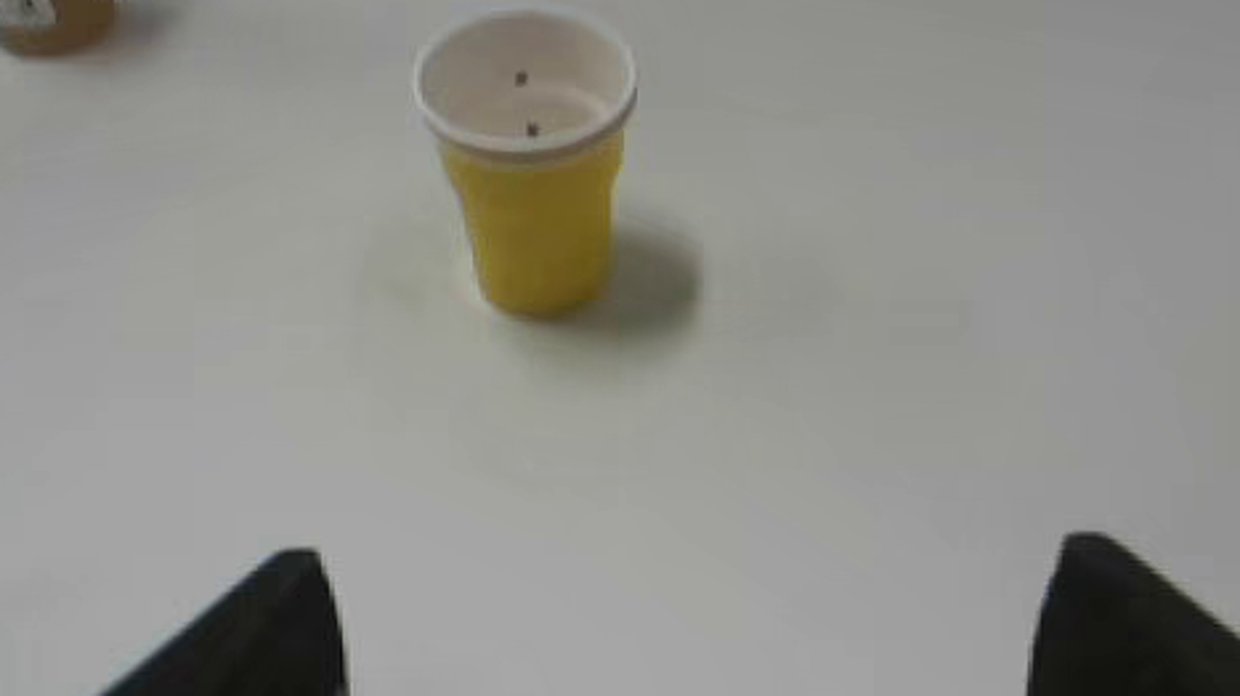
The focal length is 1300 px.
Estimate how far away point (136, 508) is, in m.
0.405
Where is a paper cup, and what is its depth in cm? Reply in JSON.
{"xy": [529, 192], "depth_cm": 40.8}
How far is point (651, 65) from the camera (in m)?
0.555
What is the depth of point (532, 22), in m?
0.435
